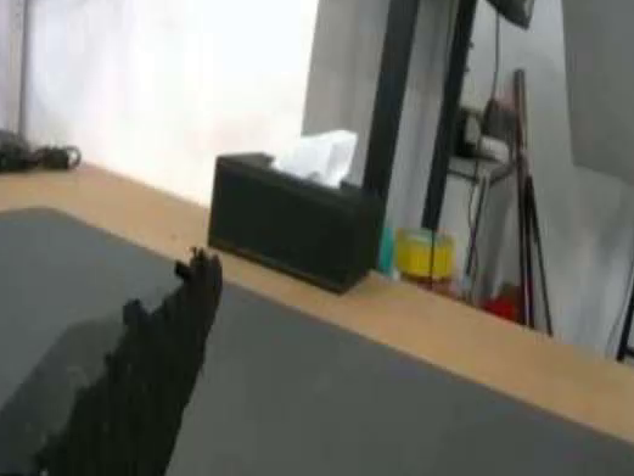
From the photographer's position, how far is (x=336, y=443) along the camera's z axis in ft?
1.545

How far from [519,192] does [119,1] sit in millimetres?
2151

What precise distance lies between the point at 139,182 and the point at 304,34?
338mm

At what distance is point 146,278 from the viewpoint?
0.687 m

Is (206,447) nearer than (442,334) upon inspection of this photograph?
Yes

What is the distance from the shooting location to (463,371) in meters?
0.629

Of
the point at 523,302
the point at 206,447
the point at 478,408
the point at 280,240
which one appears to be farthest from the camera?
the point at 523,302

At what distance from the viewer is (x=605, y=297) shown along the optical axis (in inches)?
114.90

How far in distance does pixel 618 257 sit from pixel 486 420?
8.926 ft

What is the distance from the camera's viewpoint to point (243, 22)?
964 mm

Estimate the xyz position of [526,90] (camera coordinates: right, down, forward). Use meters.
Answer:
(1.098, -0.577, 2.997)

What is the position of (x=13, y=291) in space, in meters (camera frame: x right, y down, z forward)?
(-0.273, 0.039, 0.598)

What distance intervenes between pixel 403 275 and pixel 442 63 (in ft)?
1.670

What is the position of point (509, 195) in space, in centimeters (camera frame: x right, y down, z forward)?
(102.1, -16.6, 303.0)

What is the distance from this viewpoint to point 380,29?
44.14 inches

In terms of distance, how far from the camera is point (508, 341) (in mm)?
740

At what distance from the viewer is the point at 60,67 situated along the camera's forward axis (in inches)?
44.17

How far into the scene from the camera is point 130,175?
1.075 meters

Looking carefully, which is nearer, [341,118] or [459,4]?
[341,118]

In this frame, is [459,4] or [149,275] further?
[459,4]

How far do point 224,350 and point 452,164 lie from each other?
165.9 cm

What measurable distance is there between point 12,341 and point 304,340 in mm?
251

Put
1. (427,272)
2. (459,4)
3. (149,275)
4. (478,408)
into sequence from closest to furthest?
1. (478,408)
2. (149,275)
3. (427,272)
4. (459,4)
